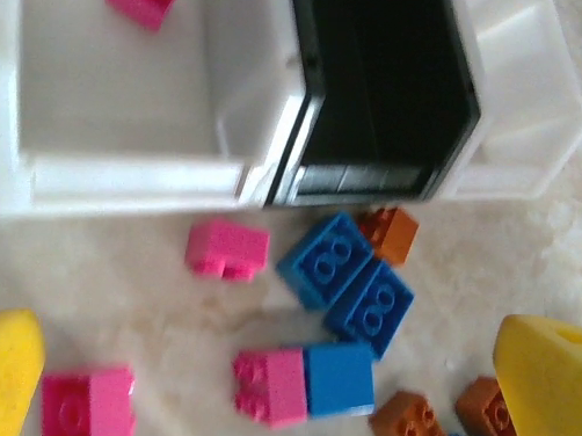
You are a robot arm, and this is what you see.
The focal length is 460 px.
Q1. Sweeping the stray magenta brick at pixel (227, 249) farther from the blue lego at pixel (322, 264): fingers go on which side of the stray magenta brick at pixel (227, 249), left or right, in the camera view?
A1. Right.

Q2. Which of the pink brick at pixel (270, 394) or the blue lego at pixel (322, 264) sits with a smaller gap to the image's lower border?
A2. The pink brick.

Q3. If the picture were gradually cropped from its right side, which of the stray magenta brick at pixel (227, 249) or the blue lego at pixel (322, 264) would survive longer?
A3. The stray magenta brick.

